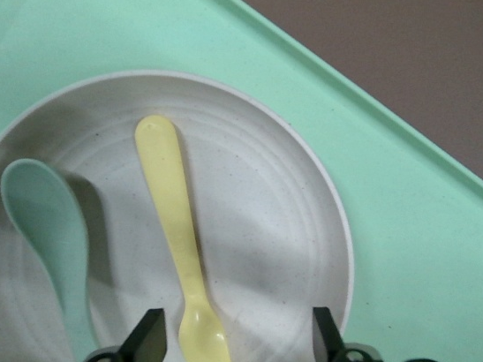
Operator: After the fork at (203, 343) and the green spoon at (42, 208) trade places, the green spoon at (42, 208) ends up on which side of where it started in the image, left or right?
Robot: right
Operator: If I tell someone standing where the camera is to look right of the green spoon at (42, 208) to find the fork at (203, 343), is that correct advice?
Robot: yes
